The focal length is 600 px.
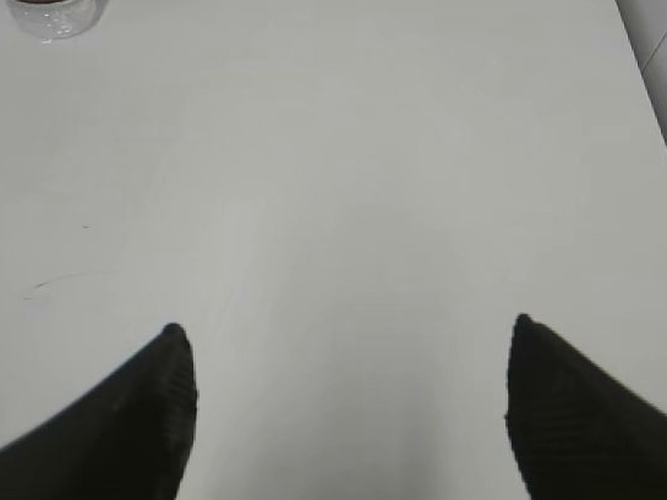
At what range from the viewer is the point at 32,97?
45.8 cm

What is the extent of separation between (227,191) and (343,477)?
0.692ft

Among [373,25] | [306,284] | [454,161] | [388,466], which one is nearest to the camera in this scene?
[388,466]

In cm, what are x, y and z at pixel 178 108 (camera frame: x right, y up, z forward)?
(-12.0, 11.0, 46.9)

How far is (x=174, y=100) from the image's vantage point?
18.61 inches

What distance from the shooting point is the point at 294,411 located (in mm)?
353

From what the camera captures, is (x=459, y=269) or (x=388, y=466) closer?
(x=388, y=466)

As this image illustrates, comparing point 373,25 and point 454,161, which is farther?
point 373,25

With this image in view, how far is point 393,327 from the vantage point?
1.276 feet

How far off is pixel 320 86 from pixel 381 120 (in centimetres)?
6.0

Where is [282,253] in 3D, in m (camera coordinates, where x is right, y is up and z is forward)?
(-0.035, -0.002, 0.410)

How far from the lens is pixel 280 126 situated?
0.473m

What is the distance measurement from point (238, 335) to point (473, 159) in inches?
9.23

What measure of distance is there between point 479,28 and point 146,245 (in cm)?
37.1

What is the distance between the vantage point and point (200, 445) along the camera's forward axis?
13.32 inches

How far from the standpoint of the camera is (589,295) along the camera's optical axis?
418 mm

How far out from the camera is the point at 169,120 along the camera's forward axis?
46.2 centimetres

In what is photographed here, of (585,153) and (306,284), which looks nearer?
(306,284)

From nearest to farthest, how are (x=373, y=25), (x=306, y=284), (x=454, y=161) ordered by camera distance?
1. (x=306, y=284)
2. (x=454, y=161)
3. (x=373, y=25)

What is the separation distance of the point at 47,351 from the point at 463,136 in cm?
33.7

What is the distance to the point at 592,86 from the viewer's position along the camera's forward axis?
53.9 cm

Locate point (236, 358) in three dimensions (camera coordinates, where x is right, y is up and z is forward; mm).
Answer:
(-58, -66, 367)

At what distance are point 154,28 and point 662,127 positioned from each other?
1.526 feet
